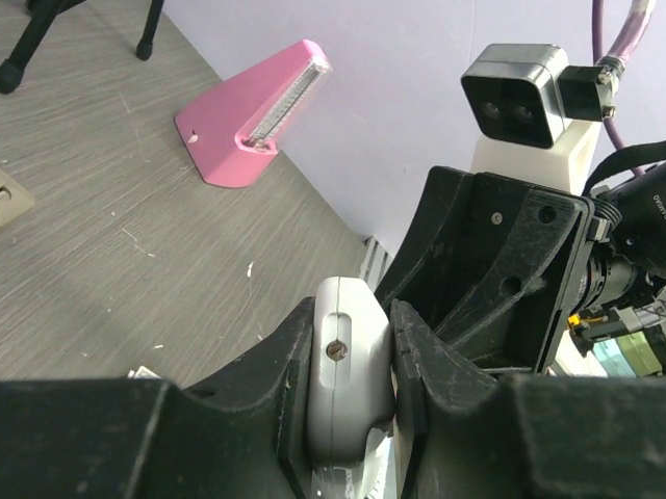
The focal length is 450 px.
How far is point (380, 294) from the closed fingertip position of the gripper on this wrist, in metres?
0.061

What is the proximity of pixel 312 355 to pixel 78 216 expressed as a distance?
0.378 m

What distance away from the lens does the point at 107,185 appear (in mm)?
453

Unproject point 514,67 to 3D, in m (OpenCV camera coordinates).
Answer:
(0.077, -0.077, 0.185)

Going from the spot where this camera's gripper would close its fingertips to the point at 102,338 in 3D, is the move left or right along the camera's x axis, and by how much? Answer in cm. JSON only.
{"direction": "left", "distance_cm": 19.1}

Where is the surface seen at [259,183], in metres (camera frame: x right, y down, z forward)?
(-0.106, -0.097, 0.665)

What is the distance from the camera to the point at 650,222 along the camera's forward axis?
0.718 ft

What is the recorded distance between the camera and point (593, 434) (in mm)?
31

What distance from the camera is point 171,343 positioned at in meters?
0.415

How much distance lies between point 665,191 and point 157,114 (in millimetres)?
540

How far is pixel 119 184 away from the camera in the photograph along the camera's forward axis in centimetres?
46.4

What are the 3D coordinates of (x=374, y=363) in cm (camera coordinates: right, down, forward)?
(1.0, 2.7, 10.6)

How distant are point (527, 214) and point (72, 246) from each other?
1.200ft

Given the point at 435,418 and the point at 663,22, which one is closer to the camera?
the point at 435,418

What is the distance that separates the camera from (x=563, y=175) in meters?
0.192

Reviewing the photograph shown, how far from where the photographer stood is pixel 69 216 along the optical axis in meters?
0.404

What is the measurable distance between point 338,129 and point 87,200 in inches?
17.28

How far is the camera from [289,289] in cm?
58.8

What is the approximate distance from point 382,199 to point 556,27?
376 millimetres

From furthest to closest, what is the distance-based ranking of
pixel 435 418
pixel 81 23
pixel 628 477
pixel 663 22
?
1. pixel 663 22
2. pixel 81 23
3. pixel 435 418
4. pixel 628 477

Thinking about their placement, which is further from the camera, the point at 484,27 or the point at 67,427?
the point at 484,27

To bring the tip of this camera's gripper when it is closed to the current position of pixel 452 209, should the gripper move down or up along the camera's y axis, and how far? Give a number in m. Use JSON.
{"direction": "up", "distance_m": 0.038}

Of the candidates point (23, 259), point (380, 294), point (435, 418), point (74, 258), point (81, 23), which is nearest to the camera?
point (435, 418)

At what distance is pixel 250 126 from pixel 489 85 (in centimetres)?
40.0

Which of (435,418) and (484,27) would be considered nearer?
(435,418)

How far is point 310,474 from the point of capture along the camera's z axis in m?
0.105

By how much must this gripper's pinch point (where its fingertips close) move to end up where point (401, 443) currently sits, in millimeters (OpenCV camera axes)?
(8, 22, -56)
